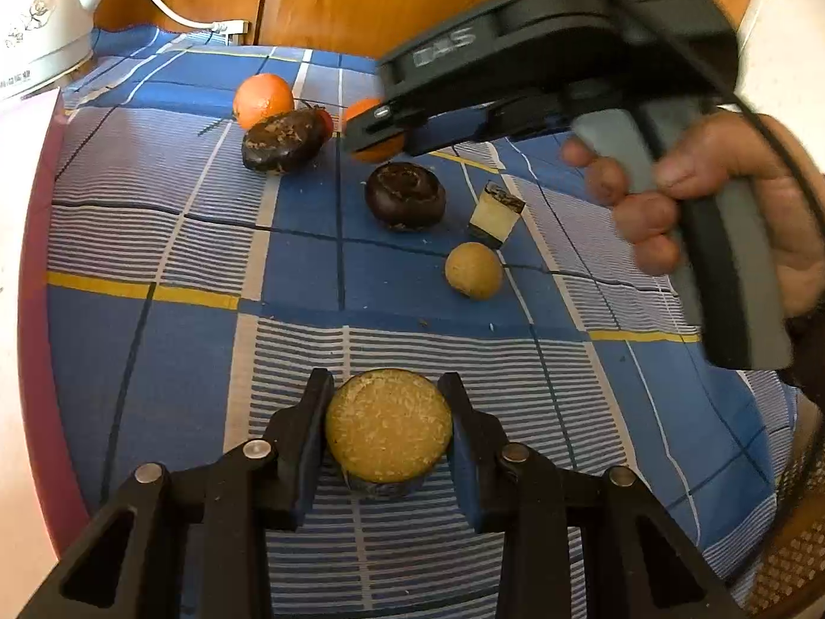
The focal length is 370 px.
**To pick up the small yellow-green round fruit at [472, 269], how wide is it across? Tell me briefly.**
Probably around 2.8 cm.

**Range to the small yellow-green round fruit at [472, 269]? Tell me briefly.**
Estimated at 16.2 cm.

